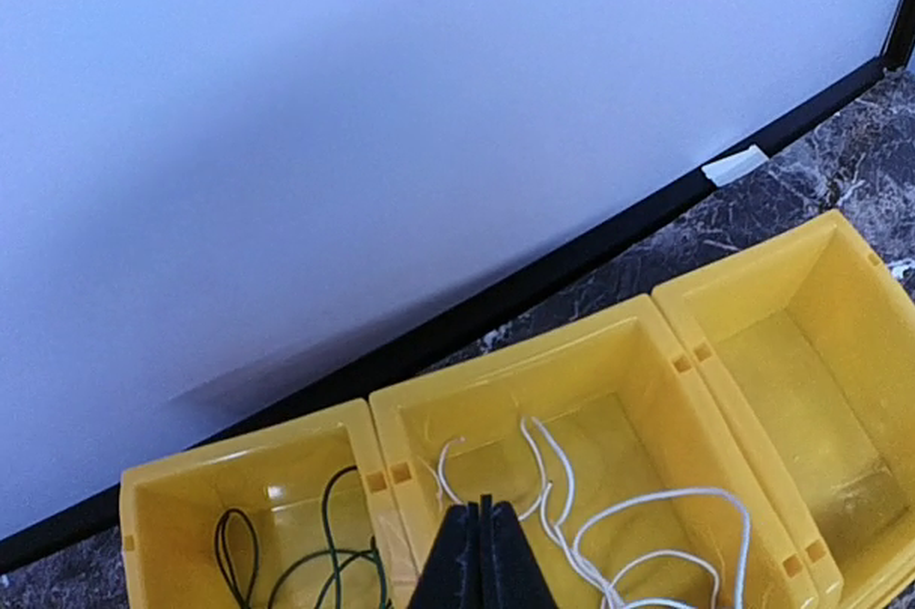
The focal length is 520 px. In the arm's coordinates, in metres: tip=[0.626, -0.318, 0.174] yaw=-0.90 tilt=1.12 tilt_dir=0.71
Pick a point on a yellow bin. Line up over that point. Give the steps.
Yellow bin: pixel (837, 390)
Going straight down, the gripper lands at: (511, 574)
Gap right in the image ~ 0.189 m
Gap up in the image ~ 0.069 m
Image right, in the arm's axes = (cos(yaw), sin(yaw)) = (cos(-0.90), sin(-0.90)) = (0.622, -0.783)
Image up, in the arm's axes = (-sin(yaw), cos(yaw)) = (0.783, 0.622)
Move = gap right * image right + gap up * image up = 0.189 * (0.622, -0.783) + 0.069 * (0.783, 0.622) = (0.172, -0.105) m
Goal = tip + move = (0.626, -0.318) + (0.172, -0.105) = (0.798, -0.423) m
Distance to move = sqrt(0.172**2 + (-0.105)**2) = 0.202 m
Lined up to begin with (within 0.02 m)? 0.202 >= 0.02, so no
